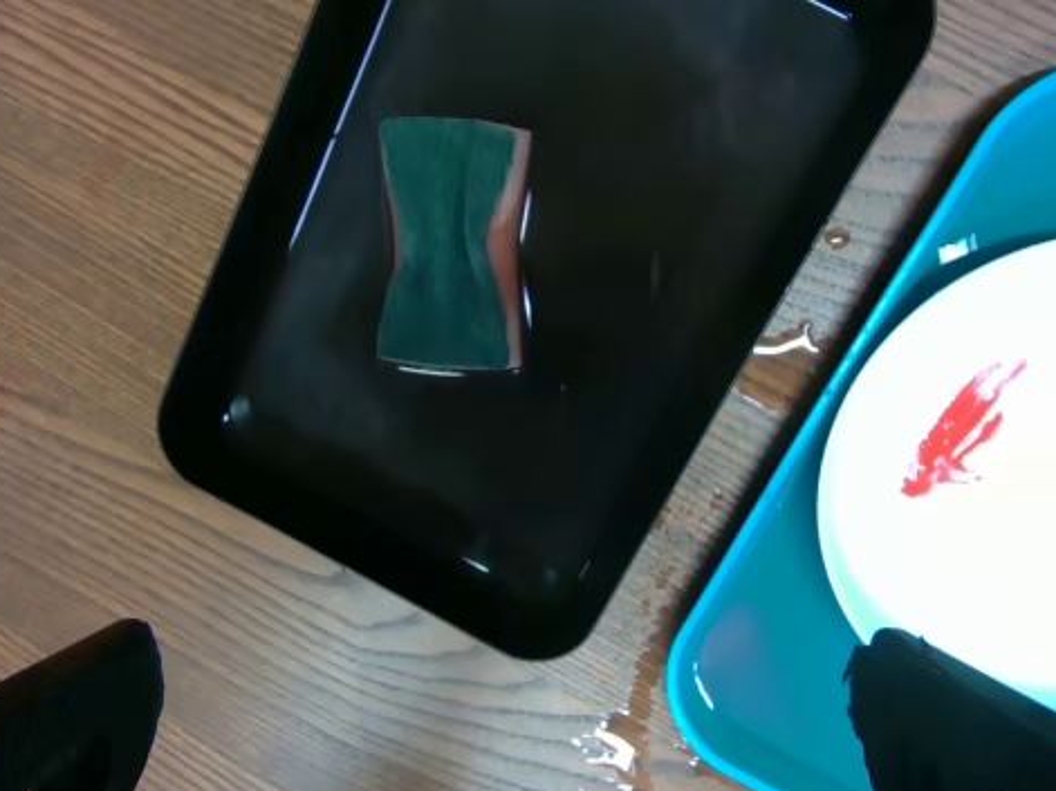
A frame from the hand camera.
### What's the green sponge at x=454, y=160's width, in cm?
About 4.5cm.

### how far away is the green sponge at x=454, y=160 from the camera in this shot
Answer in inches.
About 10.2in.

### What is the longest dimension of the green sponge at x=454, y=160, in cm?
About 8.9cm.

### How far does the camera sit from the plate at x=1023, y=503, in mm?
About 274mm.

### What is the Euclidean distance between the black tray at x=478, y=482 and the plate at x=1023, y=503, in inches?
About 8.3in.

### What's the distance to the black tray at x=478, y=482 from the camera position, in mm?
About 306mm.

